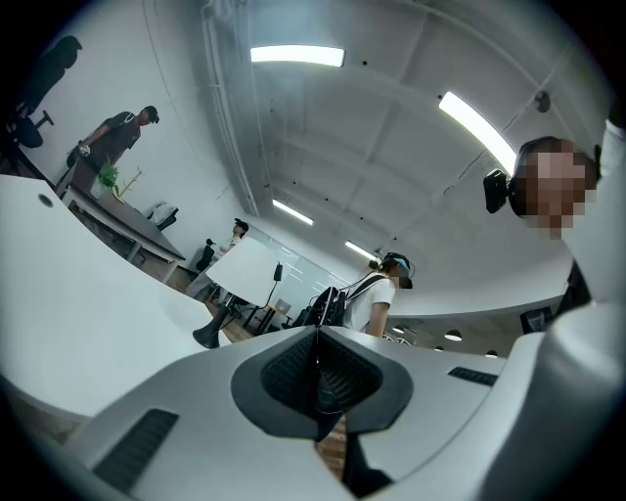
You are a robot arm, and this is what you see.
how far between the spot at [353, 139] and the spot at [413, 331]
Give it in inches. 261.0 inches
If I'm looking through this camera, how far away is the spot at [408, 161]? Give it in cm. 212.5 centimeters
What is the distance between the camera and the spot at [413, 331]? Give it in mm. 4840 millimeters
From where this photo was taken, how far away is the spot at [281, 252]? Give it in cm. 442.8 centimeters
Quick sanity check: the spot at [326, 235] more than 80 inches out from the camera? Yes
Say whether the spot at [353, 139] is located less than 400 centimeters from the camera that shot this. Yes
